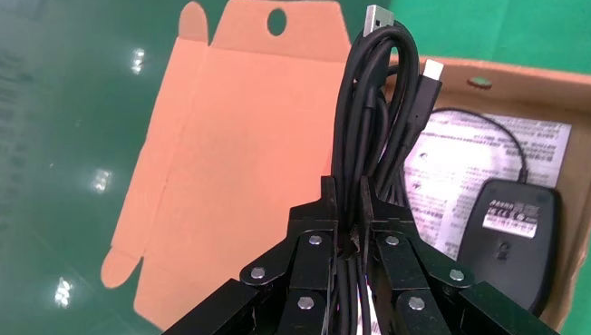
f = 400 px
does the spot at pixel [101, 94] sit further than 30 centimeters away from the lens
Yep.

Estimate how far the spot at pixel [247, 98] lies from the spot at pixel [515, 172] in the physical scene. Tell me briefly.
26.9 centimeters or so.

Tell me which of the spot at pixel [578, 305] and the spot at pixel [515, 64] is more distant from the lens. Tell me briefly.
The spot at pixel [515, 64] is the farther one.

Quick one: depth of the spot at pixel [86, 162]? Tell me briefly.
Approximately 60.7 centimeters.

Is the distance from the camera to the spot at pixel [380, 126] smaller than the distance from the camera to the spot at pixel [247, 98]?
Yep.

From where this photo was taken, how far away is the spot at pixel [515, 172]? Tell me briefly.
Estimated at 26.4 centimeters.

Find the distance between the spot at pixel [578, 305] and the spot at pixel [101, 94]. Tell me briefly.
They're about 62.6 centimeters apart.

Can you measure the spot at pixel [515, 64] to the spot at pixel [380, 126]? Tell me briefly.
18.3 centimeters or so.

